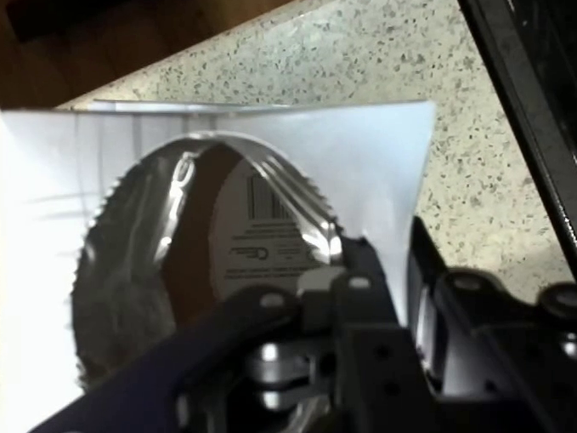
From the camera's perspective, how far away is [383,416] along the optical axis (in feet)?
0.277

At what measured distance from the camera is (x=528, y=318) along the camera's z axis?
0.394 ft

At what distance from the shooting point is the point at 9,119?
0.533ft

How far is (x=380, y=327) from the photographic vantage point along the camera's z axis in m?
0.108

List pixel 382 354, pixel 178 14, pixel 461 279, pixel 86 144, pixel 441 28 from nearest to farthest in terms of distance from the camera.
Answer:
pixel 382 354 < pixel 461 279 < pixel 86 144 < pixel 441 28 < pixel 178 14

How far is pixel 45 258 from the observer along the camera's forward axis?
16.9 cm

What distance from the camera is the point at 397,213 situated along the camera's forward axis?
0.562 feet

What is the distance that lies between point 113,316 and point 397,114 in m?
0.099

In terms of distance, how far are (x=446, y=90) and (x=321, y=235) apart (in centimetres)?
27.6

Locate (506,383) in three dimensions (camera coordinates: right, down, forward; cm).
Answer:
(3.5, 2.7, 10.2)

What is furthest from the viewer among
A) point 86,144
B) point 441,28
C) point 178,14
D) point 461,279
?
point 178,14

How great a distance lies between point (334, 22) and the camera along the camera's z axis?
40.5 cm

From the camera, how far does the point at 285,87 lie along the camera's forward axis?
0.409 metres

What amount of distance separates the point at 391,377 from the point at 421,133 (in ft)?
0.308

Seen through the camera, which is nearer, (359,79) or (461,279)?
(461,279)

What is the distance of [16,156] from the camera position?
0.163 metres

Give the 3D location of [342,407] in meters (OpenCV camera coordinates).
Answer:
(0.008, 0.028, 0.091)

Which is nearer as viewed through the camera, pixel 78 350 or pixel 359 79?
pixel 78 350

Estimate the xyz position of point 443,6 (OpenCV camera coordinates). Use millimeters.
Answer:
(100, -137, 405)

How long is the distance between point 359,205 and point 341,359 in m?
0.077

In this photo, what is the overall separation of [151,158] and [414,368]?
10.2cm

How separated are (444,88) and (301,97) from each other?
0.094 m
